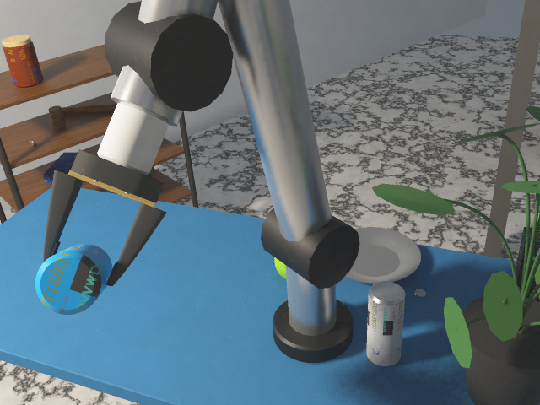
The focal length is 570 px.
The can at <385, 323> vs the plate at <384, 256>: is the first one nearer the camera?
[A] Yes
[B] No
A
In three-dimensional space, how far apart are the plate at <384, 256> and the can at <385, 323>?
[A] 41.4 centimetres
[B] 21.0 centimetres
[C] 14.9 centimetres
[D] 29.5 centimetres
D
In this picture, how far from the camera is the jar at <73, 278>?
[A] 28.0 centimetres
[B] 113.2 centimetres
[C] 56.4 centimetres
C
